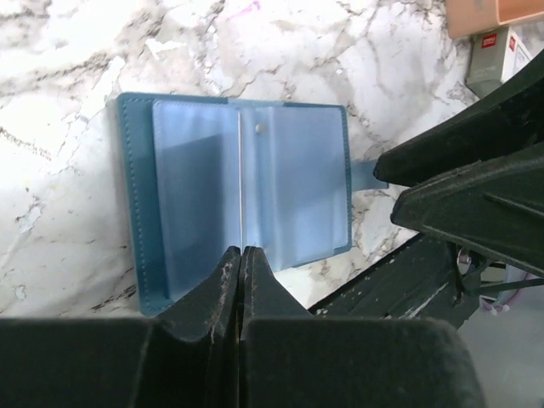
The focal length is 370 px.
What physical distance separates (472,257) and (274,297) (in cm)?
38.0

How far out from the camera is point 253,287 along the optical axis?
97 mm

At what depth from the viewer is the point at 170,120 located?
166 millimetres

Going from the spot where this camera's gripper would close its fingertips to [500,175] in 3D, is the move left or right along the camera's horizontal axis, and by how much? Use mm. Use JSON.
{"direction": "right", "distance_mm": 98}

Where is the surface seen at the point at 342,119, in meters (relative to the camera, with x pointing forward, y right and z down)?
(0.252, 0.048, -0.057)

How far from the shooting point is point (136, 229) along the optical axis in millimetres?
163

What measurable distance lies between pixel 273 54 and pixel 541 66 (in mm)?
135

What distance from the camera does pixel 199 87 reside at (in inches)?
7.50

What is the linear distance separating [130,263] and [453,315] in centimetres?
35.1

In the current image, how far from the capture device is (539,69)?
0.170 m

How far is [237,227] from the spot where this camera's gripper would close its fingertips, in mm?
52

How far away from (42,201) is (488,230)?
0.186m

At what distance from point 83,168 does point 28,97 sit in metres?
0.034

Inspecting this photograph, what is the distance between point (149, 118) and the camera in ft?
0.533

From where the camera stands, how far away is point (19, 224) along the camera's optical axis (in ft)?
0.471

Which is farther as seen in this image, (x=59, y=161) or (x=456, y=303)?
(x=456, y=303)

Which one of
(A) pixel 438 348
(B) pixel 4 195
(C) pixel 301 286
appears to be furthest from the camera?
(C) pixel 301 286

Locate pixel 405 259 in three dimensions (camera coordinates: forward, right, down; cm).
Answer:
(32.9, 11.9, 5.0)

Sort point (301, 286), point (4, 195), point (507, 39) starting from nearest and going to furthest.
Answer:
point (4, 195), point (301, 286), point (507, 39)

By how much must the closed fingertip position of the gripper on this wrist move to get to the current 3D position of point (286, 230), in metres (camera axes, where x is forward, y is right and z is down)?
(0.074, 0.019, -0.004)

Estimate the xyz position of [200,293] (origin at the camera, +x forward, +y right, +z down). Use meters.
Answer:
(0.094, -0.018, 0.023)

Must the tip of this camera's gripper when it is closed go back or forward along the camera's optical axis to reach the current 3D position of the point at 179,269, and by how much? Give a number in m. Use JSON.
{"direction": "forward", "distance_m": 0.026}

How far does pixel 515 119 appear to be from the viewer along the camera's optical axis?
0.173 metres

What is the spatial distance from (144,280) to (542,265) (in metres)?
0.173

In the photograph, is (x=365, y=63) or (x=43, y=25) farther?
(x=365, y=63)

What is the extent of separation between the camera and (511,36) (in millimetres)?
362

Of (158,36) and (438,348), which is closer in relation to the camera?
(438,348)
